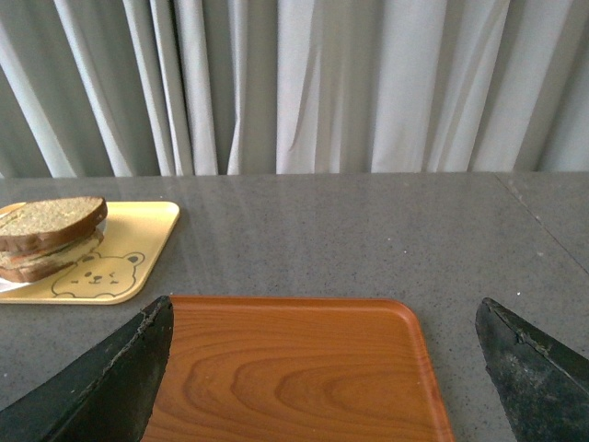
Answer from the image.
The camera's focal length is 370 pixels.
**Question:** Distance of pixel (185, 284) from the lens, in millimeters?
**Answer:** 464

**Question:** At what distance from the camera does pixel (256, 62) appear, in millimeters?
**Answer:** 612

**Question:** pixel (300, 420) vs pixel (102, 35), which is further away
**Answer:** pixel (102, 35)

